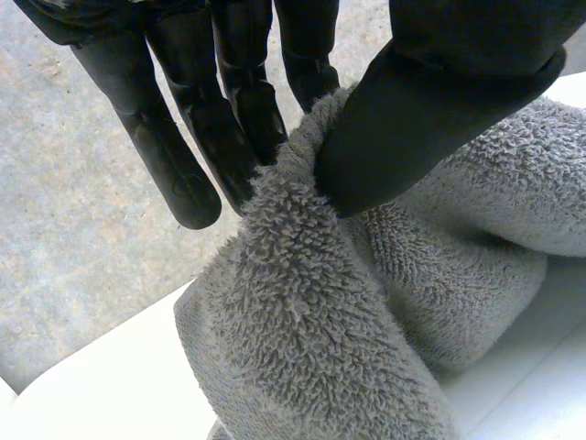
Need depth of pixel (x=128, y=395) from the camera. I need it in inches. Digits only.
17.1

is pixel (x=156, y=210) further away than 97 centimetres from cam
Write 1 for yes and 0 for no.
0

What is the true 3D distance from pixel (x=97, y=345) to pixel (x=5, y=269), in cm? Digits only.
18.4

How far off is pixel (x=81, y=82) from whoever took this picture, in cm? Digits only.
56.5

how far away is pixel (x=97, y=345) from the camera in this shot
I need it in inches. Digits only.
23.7

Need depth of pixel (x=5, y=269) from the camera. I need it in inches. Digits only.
22.0

